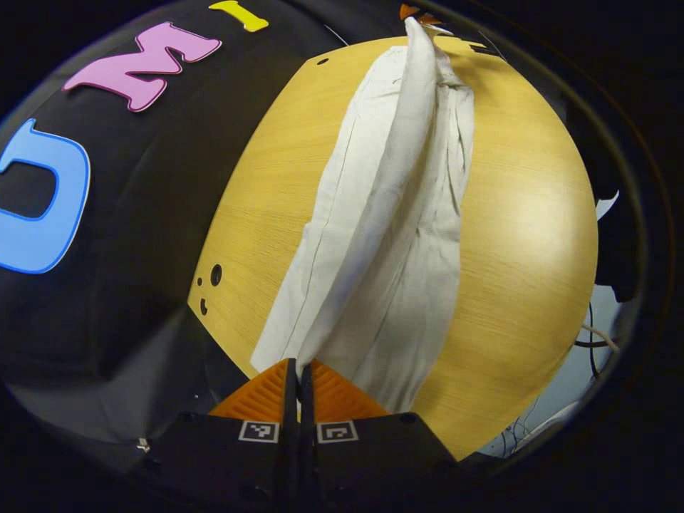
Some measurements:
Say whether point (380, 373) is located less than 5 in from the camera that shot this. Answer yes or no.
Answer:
No
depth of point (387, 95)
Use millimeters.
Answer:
313 mm
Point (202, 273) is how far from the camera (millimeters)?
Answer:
507 mm
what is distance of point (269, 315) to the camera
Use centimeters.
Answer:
33.5 cm
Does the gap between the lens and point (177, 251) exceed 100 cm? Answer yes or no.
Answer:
No
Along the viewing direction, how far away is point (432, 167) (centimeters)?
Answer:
23.5 cm
